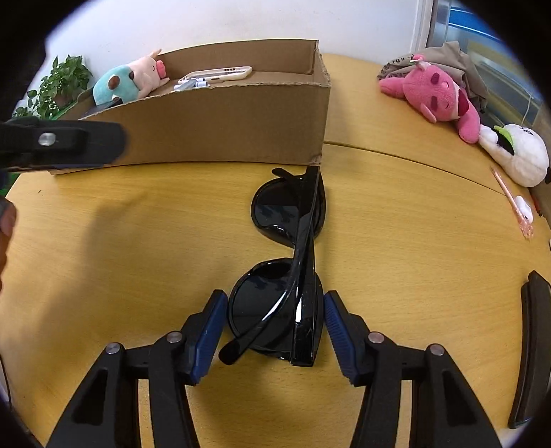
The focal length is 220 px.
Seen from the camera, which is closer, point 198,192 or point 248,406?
point 248,406

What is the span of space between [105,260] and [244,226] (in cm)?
12.0

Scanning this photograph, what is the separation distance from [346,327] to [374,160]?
185mm

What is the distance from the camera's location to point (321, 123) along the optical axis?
152 millimetres

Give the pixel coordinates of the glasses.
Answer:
(291, 268)

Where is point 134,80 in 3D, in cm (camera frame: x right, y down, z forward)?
(-26.2, -27.4, 27.8)

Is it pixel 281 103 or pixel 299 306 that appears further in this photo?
pixel 281 103

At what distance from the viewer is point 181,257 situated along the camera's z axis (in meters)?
0.140

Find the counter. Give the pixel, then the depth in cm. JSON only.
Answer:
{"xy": [131, 257], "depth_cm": 13.9}

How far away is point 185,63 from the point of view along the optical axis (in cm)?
36.5

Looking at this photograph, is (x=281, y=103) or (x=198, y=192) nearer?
(x=281, y=103)

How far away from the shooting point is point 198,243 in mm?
147

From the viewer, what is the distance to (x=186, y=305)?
0.396 feet

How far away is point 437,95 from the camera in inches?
10.07

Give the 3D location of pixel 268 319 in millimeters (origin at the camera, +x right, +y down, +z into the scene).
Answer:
(-3, 48, 103)

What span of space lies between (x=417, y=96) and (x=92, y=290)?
0.529 meters

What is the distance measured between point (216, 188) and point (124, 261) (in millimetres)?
97

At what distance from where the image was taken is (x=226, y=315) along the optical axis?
4.38 inches

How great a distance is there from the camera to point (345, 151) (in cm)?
21.5
